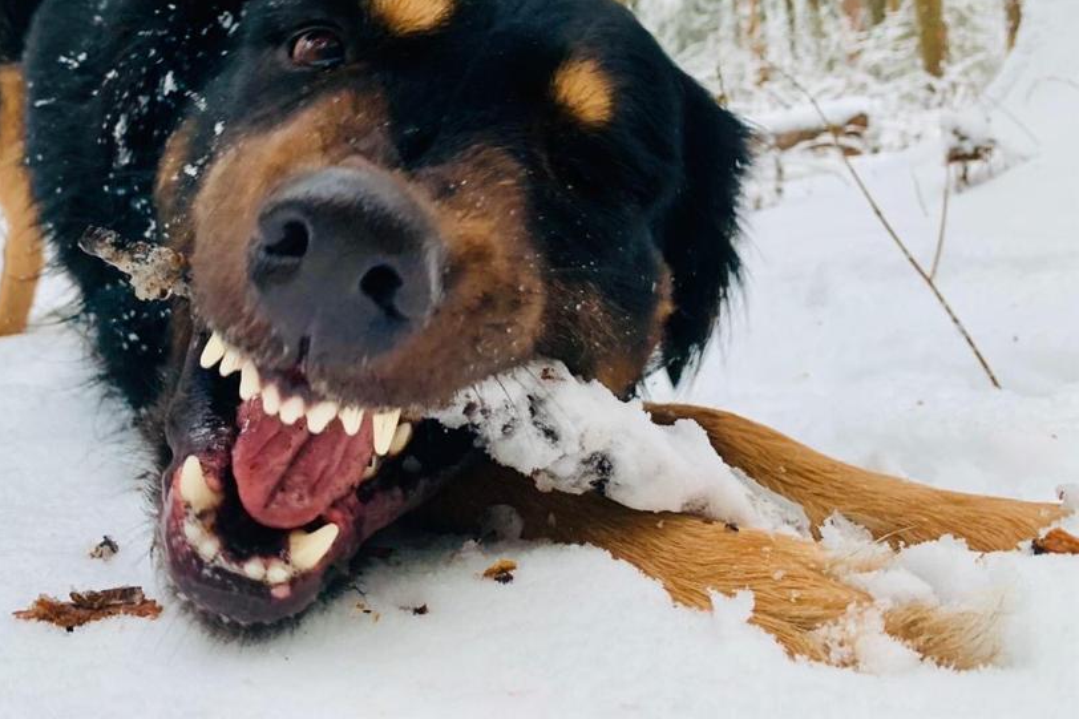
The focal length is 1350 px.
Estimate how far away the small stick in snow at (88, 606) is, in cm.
33.9
